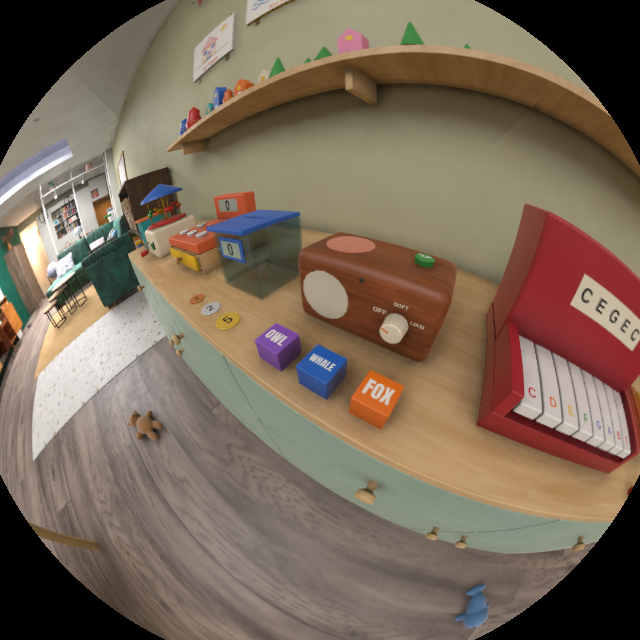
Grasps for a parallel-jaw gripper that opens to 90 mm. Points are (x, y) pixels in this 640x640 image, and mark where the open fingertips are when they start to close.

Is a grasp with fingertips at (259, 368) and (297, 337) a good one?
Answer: Yes

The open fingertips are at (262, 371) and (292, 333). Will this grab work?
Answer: Yes

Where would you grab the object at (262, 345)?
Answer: [[249, 361], [310, 342]]

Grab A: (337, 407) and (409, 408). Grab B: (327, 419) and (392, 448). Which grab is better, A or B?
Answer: A

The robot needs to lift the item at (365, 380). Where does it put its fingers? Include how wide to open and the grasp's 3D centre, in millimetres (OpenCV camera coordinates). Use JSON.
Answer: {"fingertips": [[347, 390], [401, 417]], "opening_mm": 58, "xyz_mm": [51, 79, 186]}

